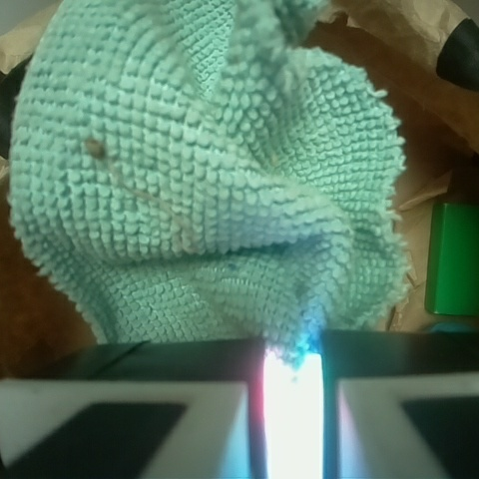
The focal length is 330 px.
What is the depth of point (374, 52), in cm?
13.2
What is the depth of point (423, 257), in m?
0.192
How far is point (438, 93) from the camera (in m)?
0.134
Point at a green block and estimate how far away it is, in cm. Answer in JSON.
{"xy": [460, 248], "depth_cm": 18.1}
